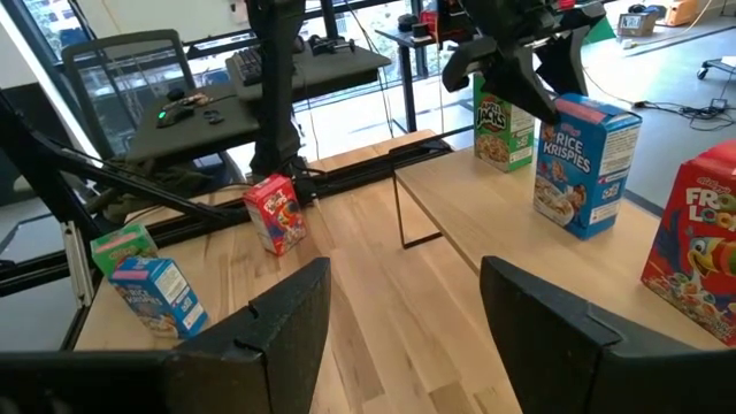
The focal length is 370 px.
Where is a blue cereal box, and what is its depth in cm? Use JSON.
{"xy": [589, 143], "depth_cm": 32.8}
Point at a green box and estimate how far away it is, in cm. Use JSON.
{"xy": [123, 243], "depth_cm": 54.7}
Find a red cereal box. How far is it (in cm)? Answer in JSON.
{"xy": [688, 275], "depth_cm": 27.5}
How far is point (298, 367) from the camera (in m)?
0.077
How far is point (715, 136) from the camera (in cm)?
229.3
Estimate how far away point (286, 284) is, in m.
0.086
